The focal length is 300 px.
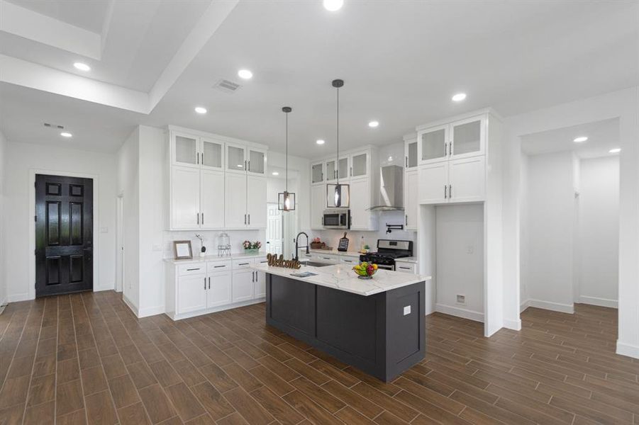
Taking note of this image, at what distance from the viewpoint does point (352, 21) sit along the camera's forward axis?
2350mm

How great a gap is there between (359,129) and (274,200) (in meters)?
3.48

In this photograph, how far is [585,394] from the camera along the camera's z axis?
2697 mm

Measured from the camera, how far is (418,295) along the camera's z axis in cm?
335

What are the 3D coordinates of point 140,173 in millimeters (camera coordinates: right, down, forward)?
(-2886, -622, 4824)

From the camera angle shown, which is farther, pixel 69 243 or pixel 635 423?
pixel 69 243

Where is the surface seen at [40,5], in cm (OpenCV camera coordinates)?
(-261, -193, 280)

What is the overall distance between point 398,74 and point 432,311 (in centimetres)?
385

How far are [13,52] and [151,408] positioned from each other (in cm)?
388

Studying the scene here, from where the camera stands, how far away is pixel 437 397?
104 inches

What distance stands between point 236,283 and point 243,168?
2.14 metres

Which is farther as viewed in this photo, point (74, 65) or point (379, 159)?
point (379, 159)

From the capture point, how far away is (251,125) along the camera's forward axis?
484 cm

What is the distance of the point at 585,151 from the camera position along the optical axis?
5145mm

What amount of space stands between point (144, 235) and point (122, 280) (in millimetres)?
2199

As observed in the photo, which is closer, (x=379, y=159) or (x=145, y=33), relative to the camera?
(x=145, y=33)

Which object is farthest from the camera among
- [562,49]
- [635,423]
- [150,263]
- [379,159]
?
[379,159]

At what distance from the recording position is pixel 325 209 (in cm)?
669

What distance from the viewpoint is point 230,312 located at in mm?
5039

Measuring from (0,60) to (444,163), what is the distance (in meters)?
5.54

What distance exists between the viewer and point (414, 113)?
14.0ft

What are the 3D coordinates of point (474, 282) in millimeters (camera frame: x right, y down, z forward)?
(2443, 1115, 4738)

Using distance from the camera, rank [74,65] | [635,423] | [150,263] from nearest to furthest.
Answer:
[635,423] → [74,65] → [150,263]
